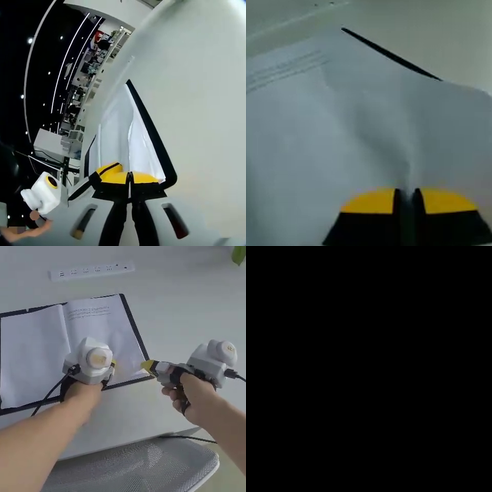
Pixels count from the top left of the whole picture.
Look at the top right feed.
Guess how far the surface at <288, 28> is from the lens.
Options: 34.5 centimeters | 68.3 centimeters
34.5 centimeters
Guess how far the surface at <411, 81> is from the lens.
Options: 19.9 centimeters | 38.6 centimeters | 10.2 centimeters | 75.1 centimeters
19.9 centimeters
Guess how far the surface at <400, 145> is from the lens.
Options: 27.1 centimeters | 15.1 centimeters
15.1 centimeters
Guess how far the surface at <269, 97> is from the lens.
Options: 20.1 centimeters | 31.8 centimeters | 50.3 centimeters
20.1 centimeters
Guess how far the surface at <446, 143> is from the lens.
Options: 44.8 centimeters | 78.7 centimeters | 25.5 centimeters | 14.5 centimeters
14.5 centimeters
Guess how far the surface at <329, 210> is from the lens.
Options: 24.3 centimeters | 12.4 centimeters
12.4 centimeters
